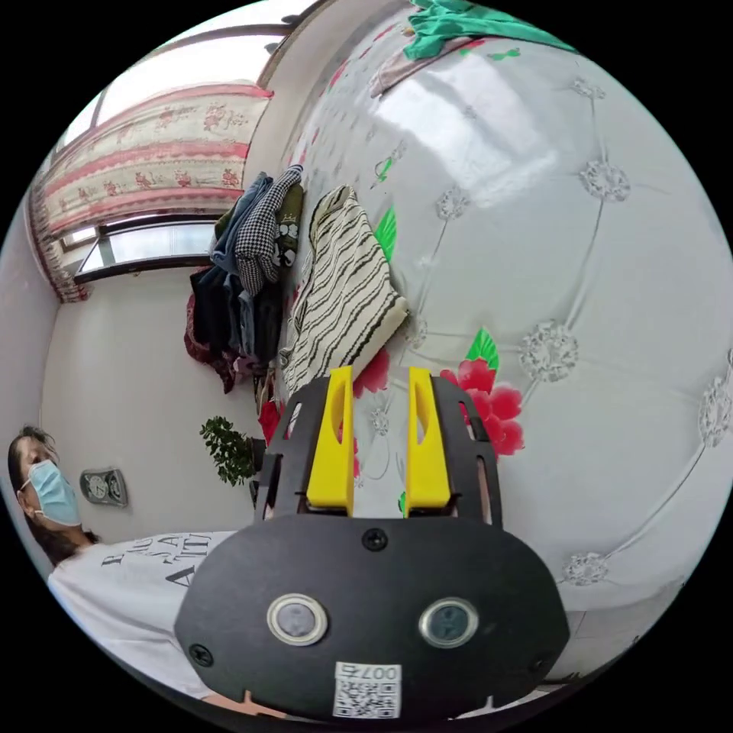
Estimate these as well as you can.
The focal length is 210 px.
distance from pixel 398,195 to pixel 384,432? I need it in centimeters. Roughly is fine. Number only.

29

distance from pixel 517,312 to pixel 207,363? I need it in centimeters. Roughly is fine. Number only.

189

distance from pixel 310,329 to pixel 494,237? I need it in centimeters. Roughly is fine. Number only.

37

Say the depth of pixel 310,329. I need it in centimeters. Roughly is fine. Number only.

42

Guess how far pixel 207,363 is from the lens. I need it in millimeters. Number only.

1419

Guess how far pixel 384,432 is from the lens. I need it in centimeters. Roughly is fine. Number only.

26

